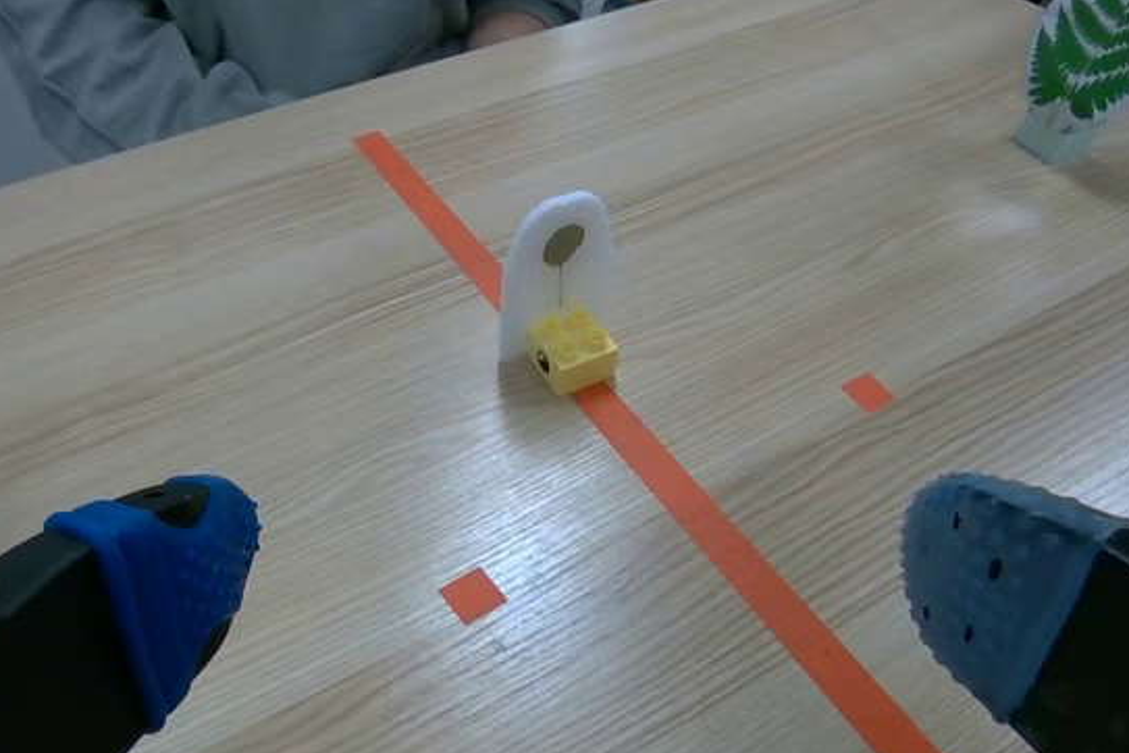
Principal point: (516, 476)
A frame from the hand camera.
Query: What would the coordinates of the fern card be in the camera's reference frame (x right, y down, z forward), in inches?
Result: [13.5, -9.8, 18.6]
